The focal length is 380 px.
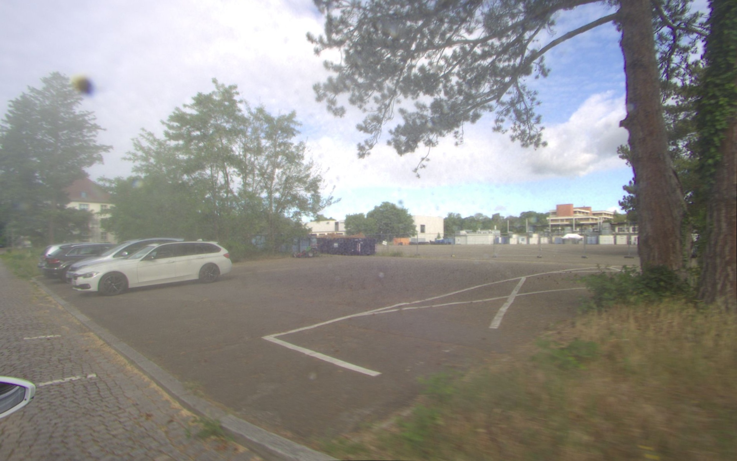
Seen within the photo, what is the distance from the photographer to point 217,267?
13.3 metres

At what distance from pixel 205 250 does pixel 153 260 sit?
1.71 meters

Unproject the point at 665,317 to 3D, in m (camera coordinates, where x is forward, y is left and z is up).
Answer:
(5.63, -4.42, -1.14)

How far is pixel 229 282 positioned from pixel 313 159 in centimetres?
1698

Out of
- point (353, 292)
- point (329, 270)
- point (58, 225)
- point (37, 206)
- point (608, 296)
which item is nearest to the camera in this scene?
point (608, 296)

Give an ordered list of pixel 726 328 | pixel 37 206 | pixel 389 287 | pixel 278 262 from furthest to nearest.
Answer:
pixel 37 206 > pixel 278 262 > pixel 389 287 > pixel 726 328

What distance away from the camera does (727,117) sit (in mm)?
5355

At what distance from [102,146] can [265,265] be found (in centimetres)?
6966

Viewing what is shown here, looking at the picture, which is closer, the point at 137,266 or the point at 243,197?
the point at 137,266

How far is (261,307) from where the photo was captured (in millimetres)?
8228

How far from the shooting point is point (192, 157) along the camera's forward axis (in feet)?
75.6

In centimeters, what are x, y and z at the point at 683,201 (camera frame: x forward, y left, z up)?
(674, -562, 61)

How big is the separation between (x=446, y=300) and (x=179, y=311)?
593cm

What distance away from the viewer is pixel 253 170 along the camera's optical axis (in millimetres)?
24074

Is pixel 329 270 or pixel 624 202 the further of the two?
pixel 624 202

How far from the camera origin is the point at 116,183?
21.1 m

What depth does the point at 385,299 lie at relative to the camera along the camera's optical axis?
355 inches

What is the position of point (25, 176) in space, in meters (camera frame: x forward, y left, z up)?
(62.29, 56.69, 9.73)

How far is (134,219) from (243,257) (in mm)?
6750

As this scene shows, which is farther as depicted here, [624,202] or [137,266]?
[624,202]

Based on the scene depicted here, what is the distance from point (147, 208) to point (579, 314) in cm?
2146

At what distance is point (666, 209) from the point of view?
6.70 m

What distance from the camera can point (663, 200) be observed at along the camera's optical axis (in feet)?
22.0
